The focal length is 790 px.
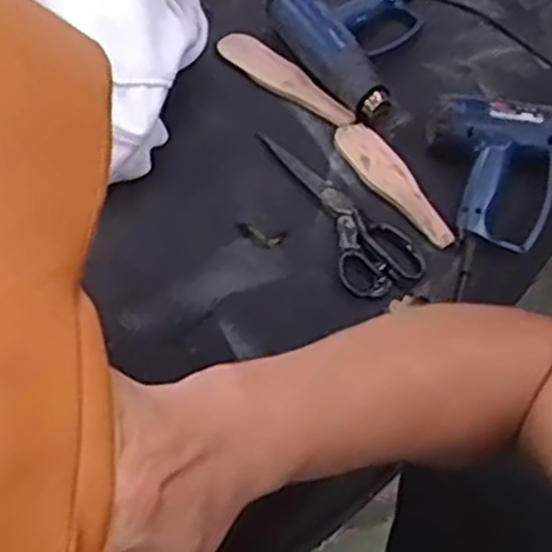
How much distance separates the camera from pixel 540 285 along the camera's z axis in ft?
4.017

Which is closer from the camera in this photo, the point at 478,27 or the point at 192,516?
the point at 192,516

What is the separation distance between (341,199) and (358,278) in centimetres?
10.8

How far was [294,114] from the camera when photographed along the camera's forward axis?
101.2 centimetres

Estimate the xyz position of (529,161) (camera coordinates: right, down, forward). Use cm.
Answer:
(29.2, -13.2, 91.1)

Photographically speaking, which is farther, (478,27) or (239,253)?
(478,27)

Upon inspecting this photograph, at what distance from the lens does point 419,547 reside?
2.055ft

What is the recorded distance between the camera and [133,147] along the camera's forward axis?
89.3cm

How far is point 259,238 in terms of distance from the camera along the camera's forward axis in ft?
2.957

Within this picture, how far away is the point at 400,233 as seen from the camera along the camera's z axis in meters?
0.885

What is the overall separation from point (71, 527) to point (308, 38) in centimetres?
89.5

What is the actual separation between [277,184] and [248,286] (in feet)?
0.490

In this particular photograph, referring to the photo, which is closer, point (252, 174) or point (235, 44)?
point (252, 174)

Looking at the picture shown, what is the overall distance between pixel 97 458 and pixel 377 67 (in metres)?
0.854

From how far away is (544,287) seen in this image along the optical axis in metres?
1.224

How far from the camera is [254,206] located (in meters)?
0.915

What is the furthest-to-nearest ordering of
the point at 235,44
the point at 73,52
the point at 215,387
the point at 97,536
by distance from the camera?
the point at 235,44 > the point at 73,52 > the point at 215,387 > the point at 97,536

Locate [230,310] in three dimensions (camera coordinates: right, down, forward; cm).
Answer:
(-4.8, 3.6, 83.7)

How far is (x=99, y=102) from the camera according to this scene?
1.380ft

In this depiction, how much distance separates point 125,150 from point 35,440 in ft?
2.264

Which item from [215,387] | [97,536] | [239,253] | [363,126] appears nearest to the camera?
[97,536]

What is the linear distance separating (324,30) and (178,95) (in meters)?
0.213

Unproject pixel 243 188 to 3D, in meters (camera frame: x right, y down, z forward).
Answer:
(-0.038, -0.102, 0.928)
